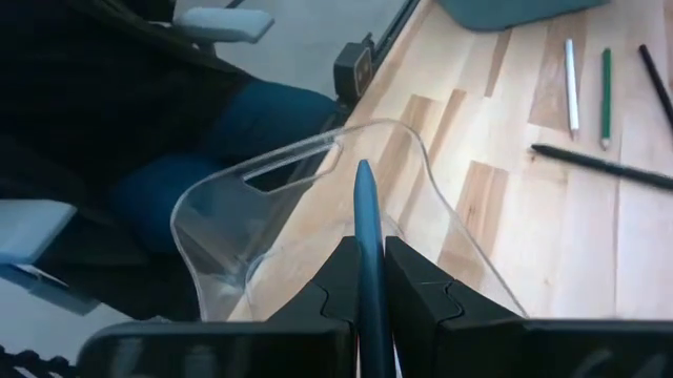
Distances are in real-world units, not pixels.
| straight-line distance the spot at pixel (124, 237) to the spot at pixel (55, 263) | 189 mm |
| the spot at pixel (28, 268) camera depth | 627 mm |
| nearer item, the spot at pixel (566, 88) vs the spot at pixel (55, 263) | the spot at pixel (566, 88) |
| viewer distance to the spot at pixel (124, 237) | 570 mm |
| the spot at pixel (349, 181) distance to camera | 342 mm |
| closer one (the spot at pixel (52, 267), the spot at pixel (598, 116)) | the spot at pixel (598, 116) |
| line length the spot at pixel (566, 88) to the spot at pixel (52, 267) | 880 mm |
